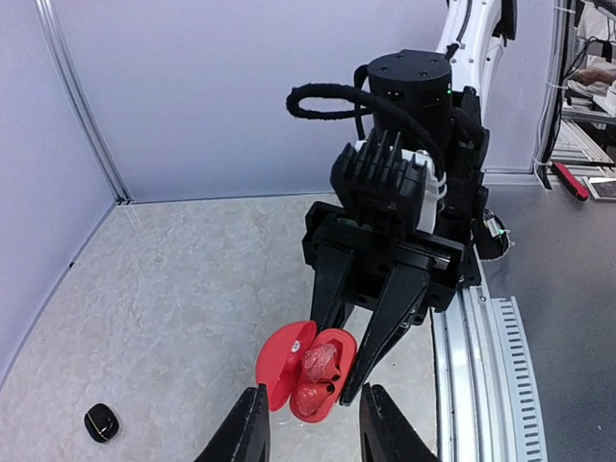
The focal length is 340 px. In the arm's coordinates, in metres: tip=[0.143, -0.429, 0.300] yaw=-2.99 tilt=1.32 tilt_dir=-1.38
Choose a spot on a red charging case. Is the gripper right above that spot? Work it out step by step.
Red charging case: pixel (279, 363)
Where the gripper would land: below the image
Gap right in the image ≈ -0.019 m
Gap up in the image ≈ 0.029 m
Image right, in the arm's axes = (cos(yaw), sin(yaw)) = (cos(-2.99), sin(-2.99)) = (-0.989, -0.151)
Image up, in the arm's axes = (-sin(yaw), cos(yaw)) = (0.151, -0.989)
Move = gap right * image right + gap up * image up = -0.019 * (-0.989, -0.151) + 0.029 * (0.151, -0.989) = (0.023, -0.026) m
Goal = tip + move = (0.143, -0.429) + (0.023, -0.026) = (0.166, -0.455) m
Distance to move = sqrt(0.023^2 + (-0.026)^2) = 0.035 m
Lined up (within 0.02 m)? 0.035 >= 0.02, so no
